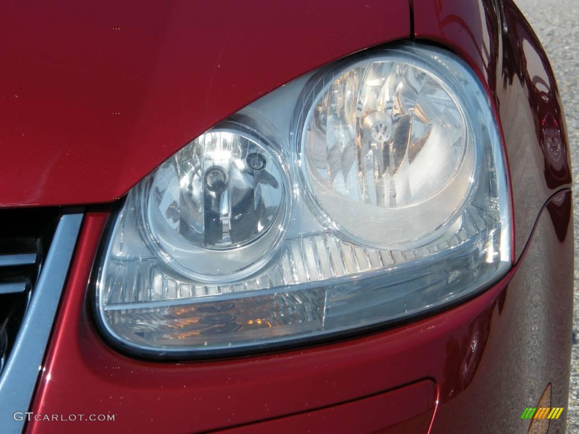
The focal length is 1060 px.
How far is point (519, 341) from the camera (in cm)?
114.5
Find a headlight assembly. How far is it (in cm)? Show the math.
Location: (316, 212)
Edge pixels: (99, 308), (498, 134)
Size in the image = sqrt((498 - 99)^2 + (308 - 134)^2) = 435 px
Actual size: about 45.0 cm
Depth = focal length * actual size / size in the image = 1060 * 45.0 / 435 = 109.7 cm
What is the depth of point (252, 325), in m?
1.058
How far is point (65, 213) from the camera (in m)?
1.026
